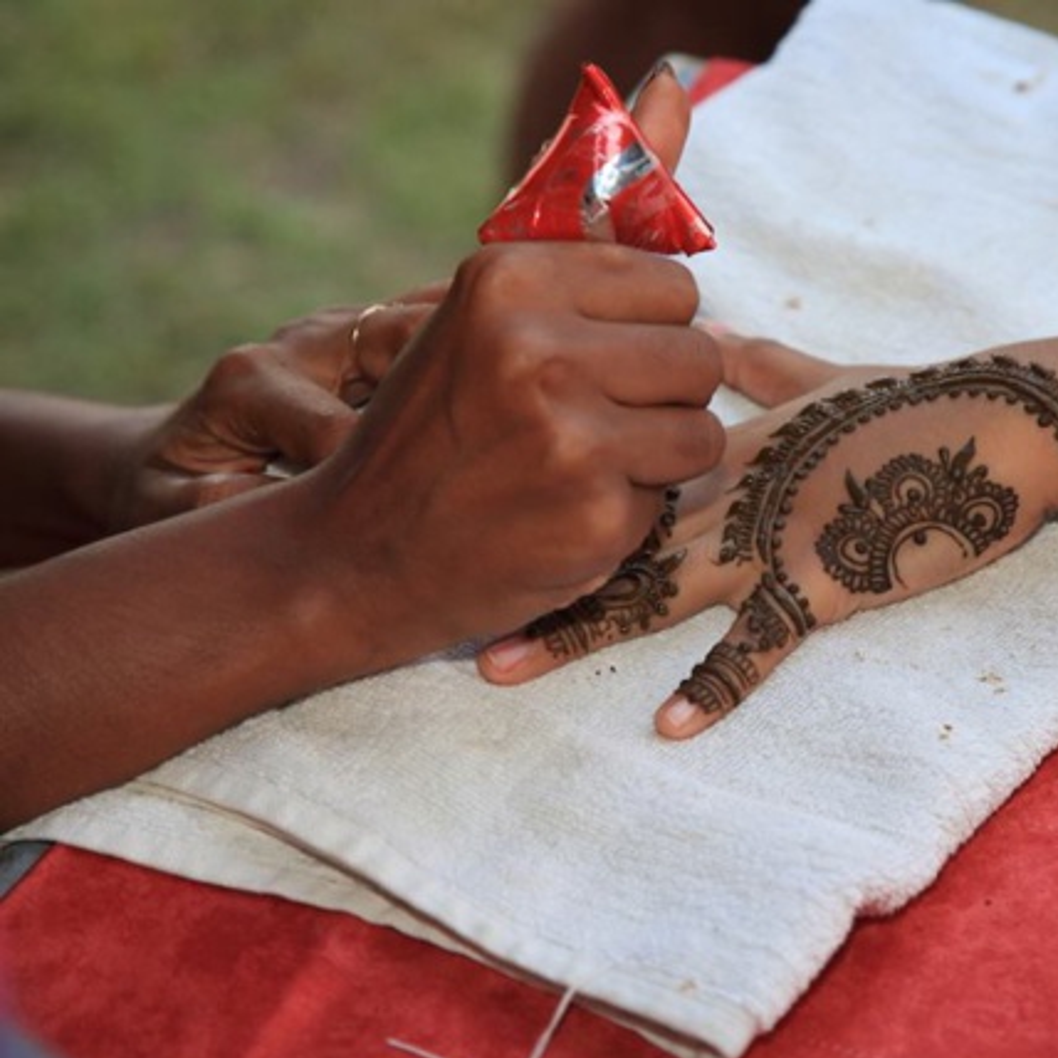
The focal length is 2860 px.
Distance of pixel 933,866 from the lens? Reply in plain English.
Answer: From where the picture was taken, pixel 933,866 is about 72.4 cm away.
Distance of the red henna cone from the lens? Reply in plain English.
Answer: From where the picture was taken, the red henna cone is about 70.8 cm away.
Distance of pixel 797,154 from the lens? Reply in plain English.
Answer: From where the picture was taken, pixel 797,154 is about 98.1 cm away.
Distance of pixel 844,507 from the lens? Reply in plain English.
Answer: From where the picture was taken, pixel 844,507 is about 80.2 cm away.
